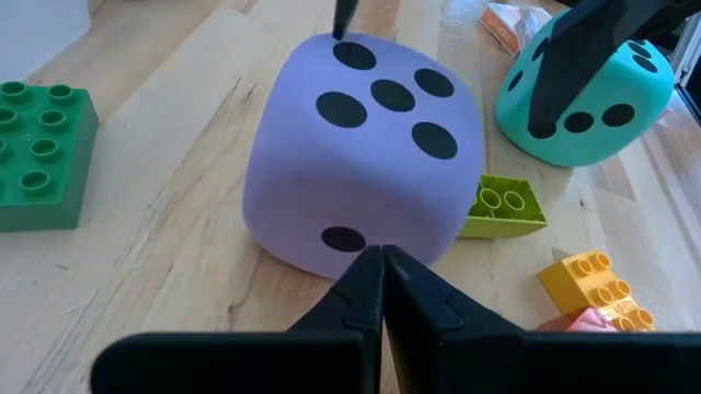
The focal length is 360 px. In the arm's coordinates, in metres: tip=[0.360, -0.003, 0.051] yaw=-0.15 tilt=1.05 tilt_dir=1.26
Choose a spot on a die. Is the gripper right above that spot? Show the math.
Die: pixel (366, 159)
Where the gripper would land: (339, 327)
Gap right in the image ≈ -0.011 m (measured parallel to the ground, though from here the point appears right of the landing spot)
Gap up in the image ≈ 0.023 m
Image right, in the arm's axes = (cos(yaw), sin(yaw)) = (cos(-0.15), sin(-0.15)) = (0.989, -0.149)
Image up, in the arm's axes = (-sin(yaw), cos(yaw)) = (0.149, 0.989)
Move = gap right × image right + gap up × image up = -0.011 × (0.989, -0.149) + 0.023 × (0.149, 0.989) = (-0.007, 0.024) m
Target = tip + move = (0.360, -0.003) + (-0.007, 0.024) = (0.353, 0.021) m
Length of the move = √((-0.007)² + 0.024²) = 0.025 m
Lined up (within 0.02 m)? 0.025 ≥ 0.02, so no
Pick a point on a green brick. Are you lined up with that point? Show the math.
Green brick: pixel (47, 114)
Where the gripper would land: (339, 327)
Gap right in the image ≈ -0.134 m
Gap up in the image ≈ 0.067 m
Image right, in the arm's axes = (cos(yaw), sin(yaw)) = (cos(-0.15), sin(-0.15)) = (0.989, -0.149)
Image up, in the arm's axes = (-sin(yaw), cos(yaw)) = (0.149, 0.989)
Move = gap right × image right + gap up × image up = -0.134 × (0.989, -0.149) + 0.067 × (0.149, 0.989) = (-0.123, 0.086) m
Target = tip + move = (0.360, -0.003) + (-0.123, 0.086) = (0.237, 0.083) m
Length of the move = √((-0.123)² + 0.086²) = 0.150 m
Lined up (within 0.02 m)? 0.150 ≥ 0.02, so no
